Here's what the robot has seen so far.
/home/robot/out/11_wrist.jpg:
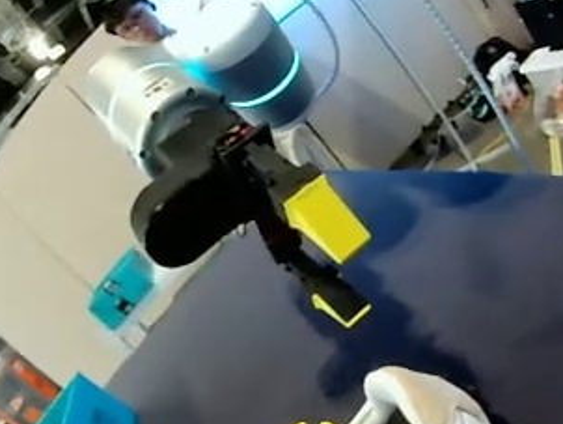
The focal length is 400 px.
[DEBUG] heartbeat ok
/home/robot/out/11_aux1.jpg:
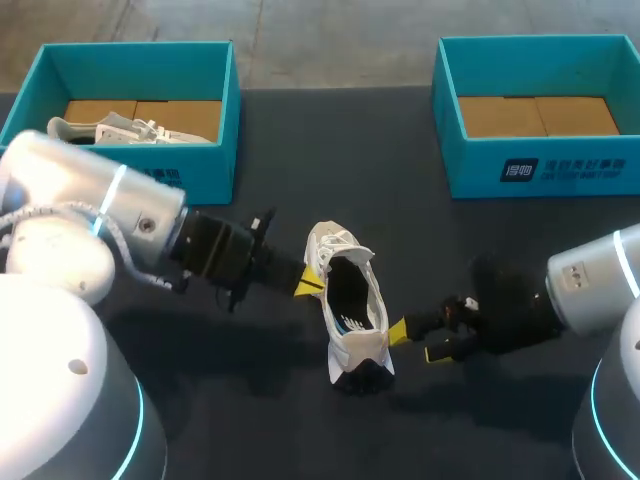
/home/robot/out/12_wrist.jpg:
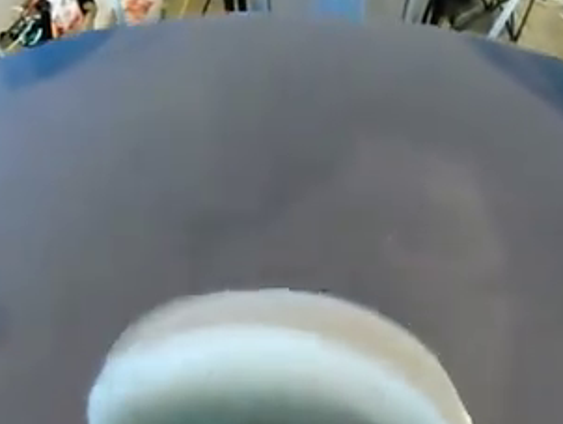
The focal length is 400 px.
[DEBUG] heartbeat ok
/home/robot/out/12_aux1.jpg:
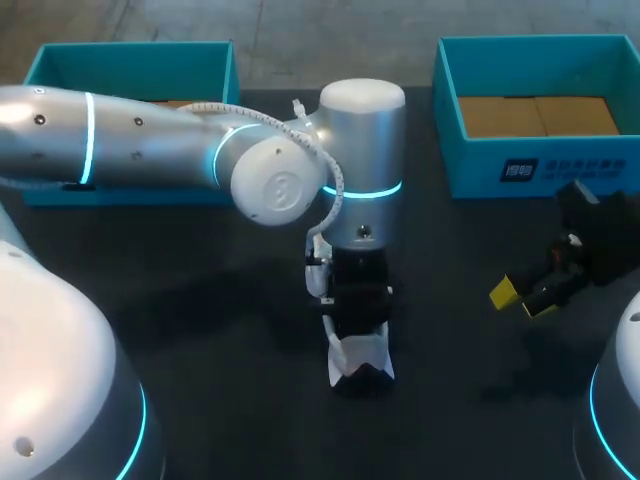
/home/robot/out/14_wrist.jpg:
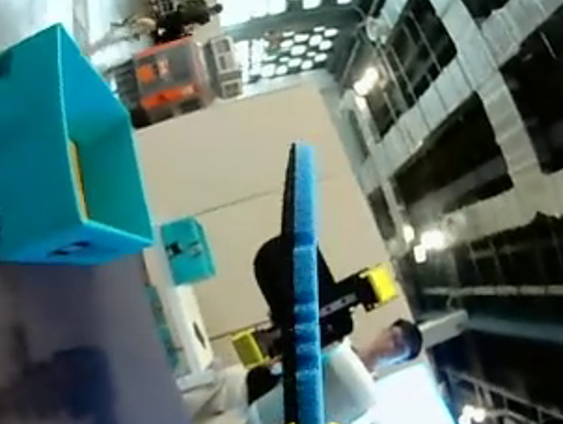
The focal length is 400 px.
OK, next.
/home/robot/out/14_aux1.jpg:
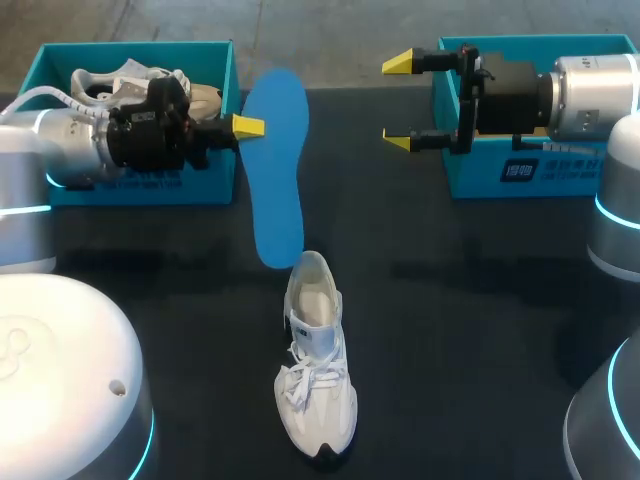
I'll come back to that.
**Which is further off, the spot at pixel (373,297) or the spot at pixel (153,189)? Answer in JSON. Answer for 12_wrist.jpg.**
{"result": "spot at pixel (153,189)"}

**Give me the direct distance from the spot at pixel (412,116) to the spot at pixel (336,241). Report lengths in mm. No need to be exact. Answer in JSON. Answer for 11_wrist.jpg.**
{"result_mm": 2504}

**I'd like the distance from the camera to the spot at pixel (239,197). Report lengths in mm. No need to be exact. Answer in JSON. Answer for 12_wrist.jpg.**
{"result_mm": 190}

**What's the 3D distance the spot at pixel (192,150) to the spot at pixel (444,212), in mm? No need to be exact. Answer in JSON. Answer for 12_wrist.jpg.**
{"result_mm": 134}

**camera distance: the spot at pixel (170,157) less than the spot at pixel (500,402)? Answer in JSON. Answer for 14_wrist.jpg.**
{"result": true}

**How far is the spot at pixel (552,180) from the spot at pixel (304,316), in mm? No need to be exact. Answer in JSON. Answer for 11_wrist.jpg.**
{"result_mm": 351}

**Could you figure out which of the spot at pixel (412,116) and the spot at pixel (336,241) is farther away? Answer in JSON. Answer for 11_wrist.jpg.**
{"result": "spot at pixel (412,116)"}

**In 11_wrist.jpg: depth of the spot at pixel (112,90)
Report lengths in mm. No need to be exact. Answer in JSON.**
{"result_mm": 352}

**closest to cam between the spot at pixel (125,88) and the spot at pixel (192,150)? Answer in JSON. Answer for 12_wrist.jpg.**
{"result": "spot at pixel (192,150)"}

